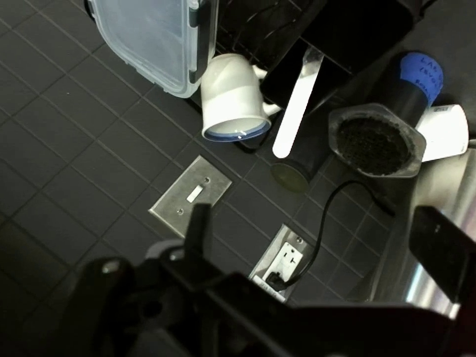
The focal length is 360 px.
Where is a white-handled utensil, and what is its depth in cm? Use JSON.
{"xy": [296, 107], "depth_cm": 34.1}
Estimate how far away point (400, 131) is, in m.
0.336
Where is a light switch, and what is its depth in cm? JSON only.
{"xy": [190, 196], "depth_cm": 52.1}
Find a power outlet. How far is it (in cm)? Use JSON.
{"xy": [282, 263], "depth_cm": 52.9}
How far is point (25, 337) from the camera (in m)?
0.417
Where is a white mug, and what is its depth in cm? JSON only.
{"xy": [233, 99], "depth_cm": 44.3}
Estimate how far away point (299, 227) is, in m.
0.560
